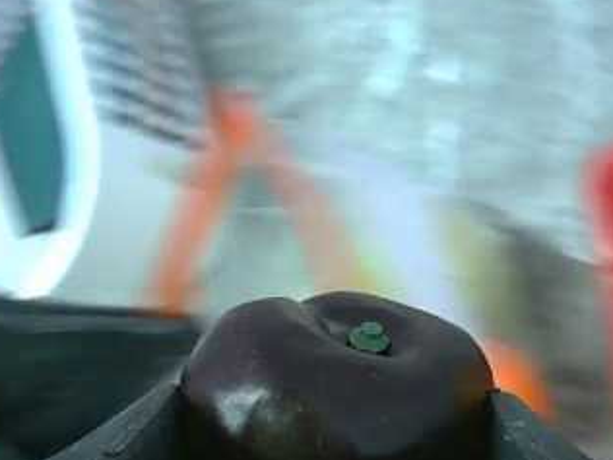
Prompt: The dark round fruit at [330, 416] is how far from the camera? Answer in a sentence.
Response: It's 0.123 metres away.

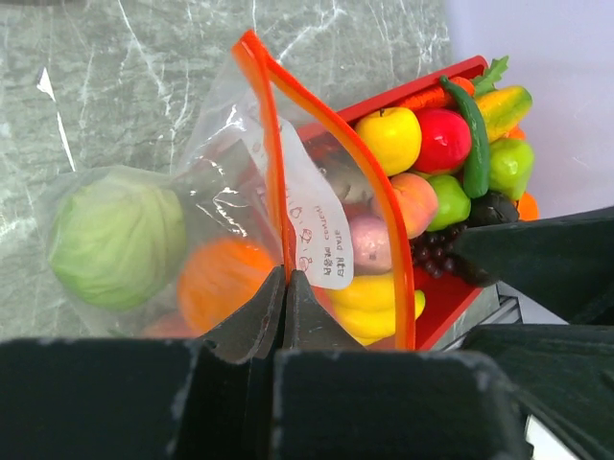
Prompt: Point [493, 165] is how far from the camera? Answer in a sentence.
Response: It's 0.480 metres away.

